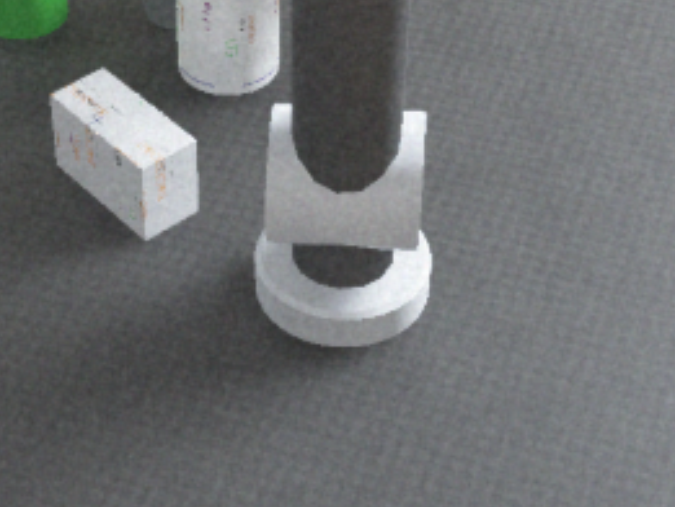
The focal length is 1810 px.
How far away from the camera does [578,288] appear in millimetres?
1317

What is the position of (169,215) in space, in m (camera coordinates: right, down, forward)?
(-0.124, -0.027, 1.341)

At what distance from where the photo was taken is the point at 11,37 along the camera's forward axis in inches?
59.39

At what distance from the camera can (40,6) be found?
4.897 feet

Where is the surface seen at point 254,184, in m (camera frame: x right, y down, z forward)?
(-0.063, -0.052, 1.386)

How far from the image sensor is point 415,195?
1190mm

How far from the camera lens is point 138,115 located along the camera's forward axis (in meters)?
1.331

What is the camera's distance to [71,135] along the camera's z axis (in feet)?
4.434

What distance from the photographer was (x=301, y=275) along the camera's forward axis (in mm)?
1268

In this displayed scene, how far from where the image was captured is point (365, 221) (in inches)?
47.25

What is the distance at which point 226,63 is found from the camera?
143.1 centimetres

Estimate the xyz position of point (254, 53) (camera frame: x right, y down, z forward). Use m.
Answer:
(-0.065, -0.159, 1.432)
